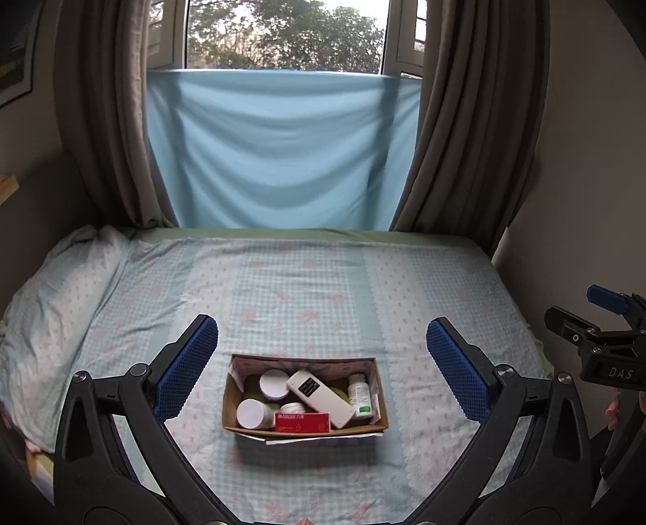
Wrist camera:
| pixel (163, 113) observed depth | 83.9 cm |
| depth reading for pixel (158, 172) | 93.8 cm |
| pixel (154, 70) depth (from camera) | 67.9 cm |
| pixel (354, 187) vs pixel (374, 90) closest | pixel (374, 90) |
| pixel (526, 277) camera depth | 81.5 cm |
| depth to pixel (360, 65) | 82.4 cm |
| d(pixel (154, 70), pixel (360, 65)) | 91.9 cm |
